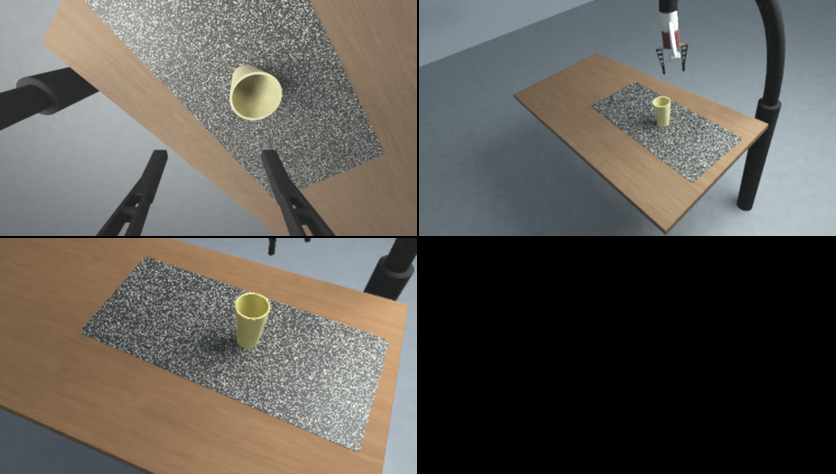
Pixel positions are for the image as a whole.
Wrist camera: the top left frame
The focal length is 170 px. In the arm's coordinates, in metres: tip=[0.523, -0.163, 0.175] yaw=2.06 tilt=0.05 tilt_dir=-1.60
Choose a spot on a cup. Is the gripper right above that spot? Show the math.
Cup: at (254, 93)
Going straight down, the gripper lands at: (219, 72)
Offset right in the picture ≈ 0.068 m
Offset up in the picture ≈ -0.030 m
Picture right, in the arm's axes = (cos(yaw), sin(yaw)) = (cos(2.06), sin(2.06)) = (-0.470, 0.883)
Picture up, in the arm's axes = (-sin(yaw), cos(yaw)) = (-0.883, -0.470)
Move = offset right × picture right + offset up × picture up = 0.068 × (-0.470, 0.883) + (-0.030) × (-0.883, -0.470) = (-0.005, 0.074) m
Goal = tip + move = (0.523, -0.163) + (-0.005, 0.074) = (0.518, -0.089) m
Distance to move = √((-0.005)² + 0.074²) = 0.074 m
Lined up (within 0.02 m)? 0.074 ≥ 0.02, so no
